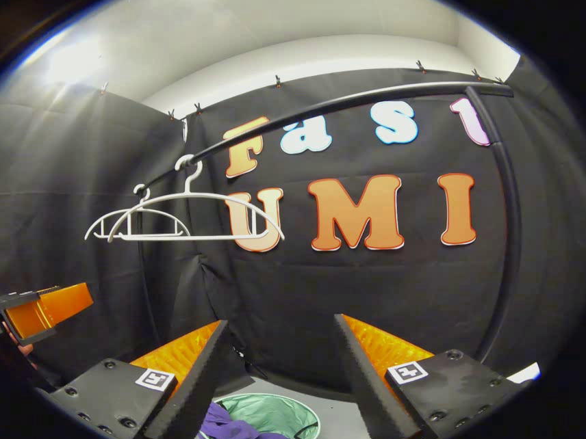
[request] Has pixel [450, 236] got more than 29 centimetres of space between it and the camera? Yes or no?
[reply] yes
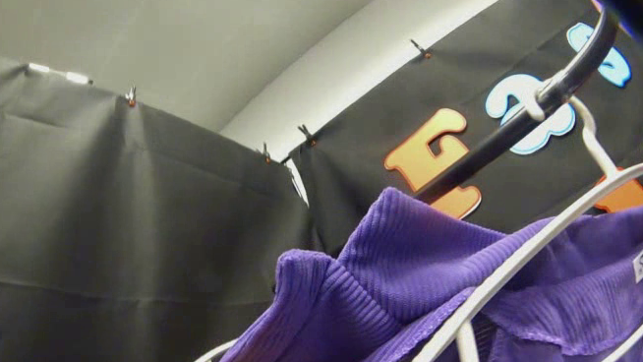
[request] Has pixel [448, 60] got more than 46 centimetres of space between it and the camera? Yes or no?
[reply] yes
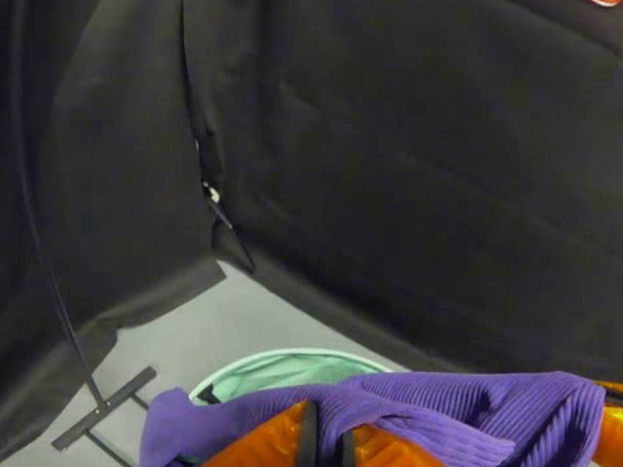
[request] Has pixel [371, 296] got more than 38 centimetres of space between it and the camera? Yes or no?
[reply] yes
